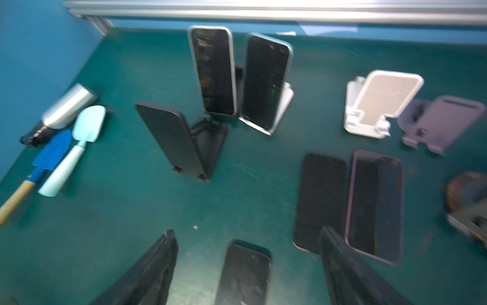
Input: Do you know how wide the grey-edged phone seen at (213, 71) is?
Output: 0.07 m
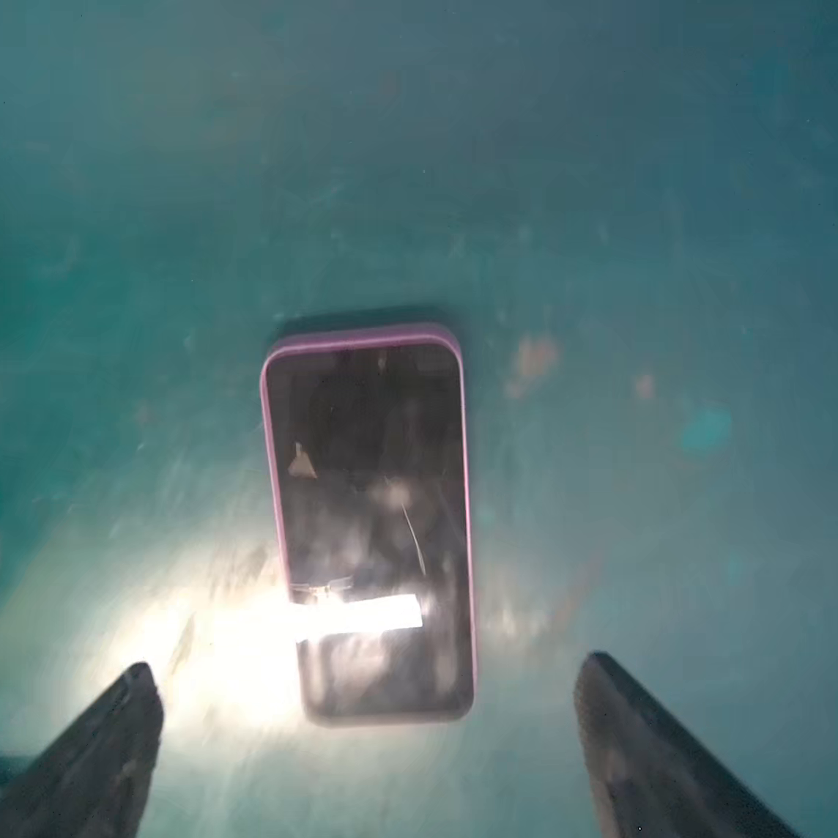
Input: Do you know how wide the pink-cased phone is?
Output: 0.07 m
